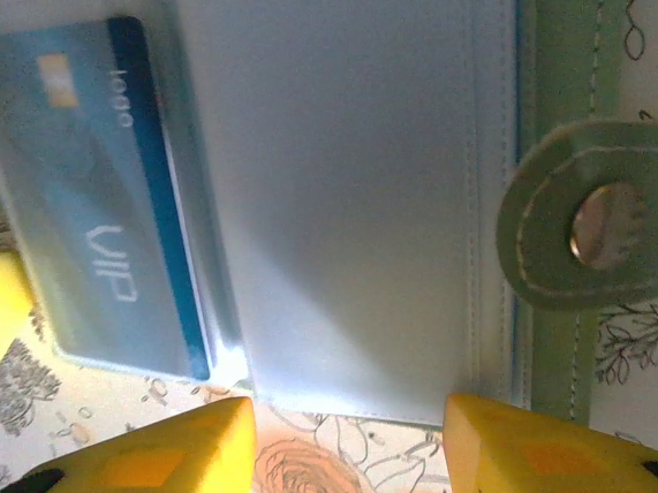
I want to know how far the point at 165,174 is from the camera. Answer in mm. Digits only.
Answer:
99
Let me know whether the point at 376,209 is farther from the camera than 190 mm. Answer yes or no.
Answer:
No
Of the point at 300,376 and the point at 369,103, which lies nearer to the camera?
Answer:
point at 369,103
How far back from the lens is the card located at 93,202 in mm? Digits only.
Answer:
108
